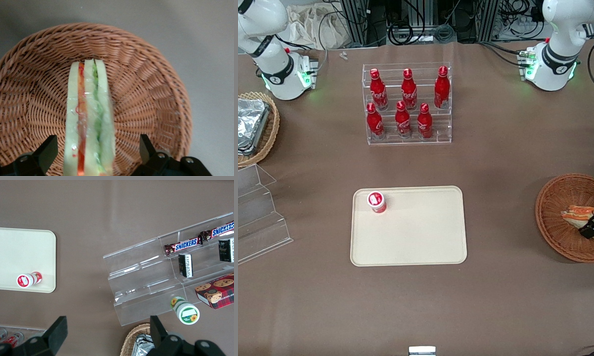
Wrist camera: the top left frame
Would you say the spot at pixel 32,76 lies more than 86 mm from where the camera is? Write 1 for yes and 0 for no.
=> 1
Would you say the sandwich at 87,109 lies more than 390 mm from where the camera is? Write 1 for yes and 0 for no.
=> 0
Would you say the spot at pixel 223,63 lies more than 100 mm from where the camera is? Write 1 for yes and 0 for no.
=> 1
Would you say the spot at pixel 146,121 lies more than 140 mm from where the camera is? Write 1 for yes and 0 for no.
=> 1
